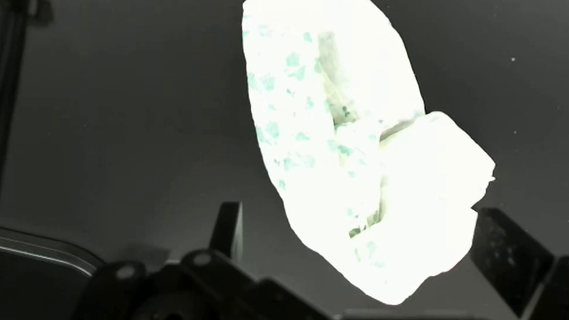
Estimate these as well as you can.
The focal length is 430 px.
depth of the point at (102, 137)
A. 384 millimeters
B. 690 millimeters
A
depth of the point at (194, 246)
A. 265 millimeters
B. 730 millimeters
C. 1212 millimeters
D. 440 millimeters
D
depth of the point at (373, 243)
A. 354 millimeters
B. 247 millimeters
A
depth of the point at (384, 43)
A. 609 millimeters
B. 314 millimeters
B
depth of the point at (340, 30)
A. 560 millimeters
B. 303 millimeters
B
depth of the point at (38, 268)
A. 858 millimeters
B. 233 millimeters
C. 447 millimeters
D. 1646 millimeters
C
